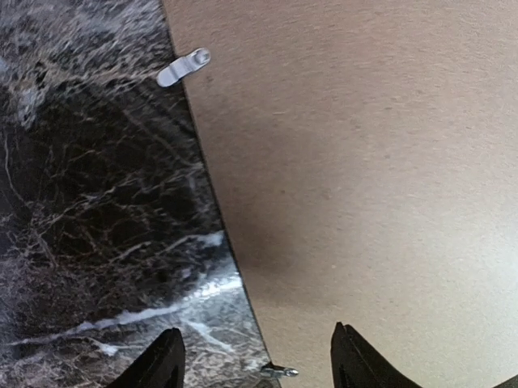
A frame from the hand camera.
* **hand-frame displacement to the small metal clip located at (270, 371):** 1 centimetre right; 7 centimetres down; 3 centimetres forward
